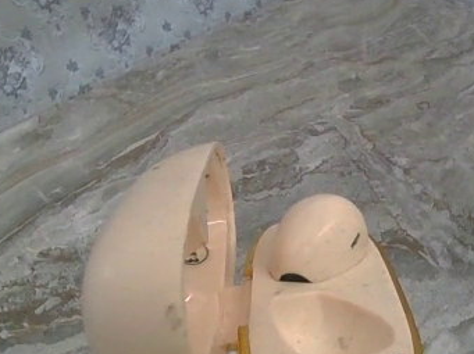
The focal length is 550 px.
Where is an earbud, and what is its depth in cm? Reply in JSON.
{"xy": [320, 240], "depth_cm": 7.1}
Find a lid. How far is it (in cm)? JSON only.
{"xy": [160, 271], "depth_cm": 5.7}
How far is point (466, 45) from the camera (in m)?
0.599
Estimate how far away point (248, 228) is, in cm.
39.4
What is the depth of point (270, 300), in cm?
6.9
